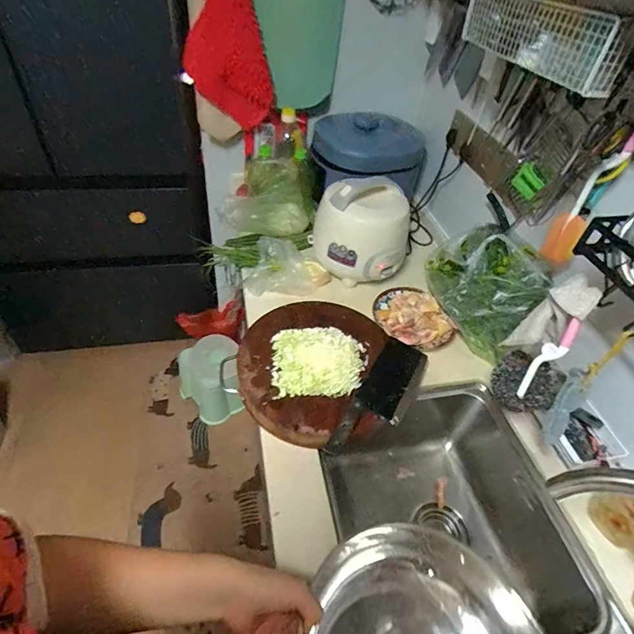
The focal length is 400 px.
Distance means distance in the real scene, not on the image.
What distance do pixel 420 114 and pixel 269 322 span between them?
2.783ft

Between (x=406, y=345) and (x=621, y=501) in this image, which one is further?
(x=406, y=345)

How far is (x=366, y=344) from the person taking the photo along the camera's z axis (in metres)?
0.826

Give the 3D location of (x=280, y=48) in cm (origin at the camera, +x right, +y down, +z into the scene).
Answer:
(-9.6, -69.5, 100.7)

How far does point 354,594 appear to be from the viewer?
51.1 cm

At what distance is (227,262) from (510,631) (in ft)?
3.016

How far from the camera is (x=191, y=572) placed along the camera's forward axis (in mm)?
423

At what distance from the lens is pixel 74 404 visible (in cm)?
169.9

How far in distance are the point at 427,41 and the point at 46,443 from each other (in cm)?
194.5

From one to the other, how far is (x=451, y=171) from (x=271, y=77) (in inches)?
21.71

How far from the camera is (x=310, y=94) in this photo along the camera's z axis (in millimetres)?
1122

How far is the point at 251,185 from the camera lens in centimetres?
106.1

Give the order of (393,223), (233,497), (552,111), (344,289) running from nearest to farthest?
(552,111)
(393,223)
(344,289)
(233,497)

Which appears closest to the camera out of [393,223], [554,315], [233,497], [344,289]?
[554,315]

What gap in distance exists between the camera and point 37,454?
1.582 meters

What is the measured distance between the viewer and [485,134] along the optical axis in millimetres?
937

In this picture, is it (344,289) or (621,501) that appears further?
(344,289)

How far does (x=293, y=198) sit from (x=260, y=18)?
16.65 inches

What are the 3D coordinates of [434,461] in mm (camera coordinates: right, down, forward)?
(274, 335, 956)

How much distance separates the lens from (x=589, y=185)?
0.646 metres

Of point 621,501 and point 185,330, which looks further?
point 185,330

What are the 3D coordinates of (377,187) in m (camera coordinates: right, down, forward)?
(0.141, -0.304, 0.924)

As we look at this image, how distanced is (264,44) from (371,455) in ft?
3.375
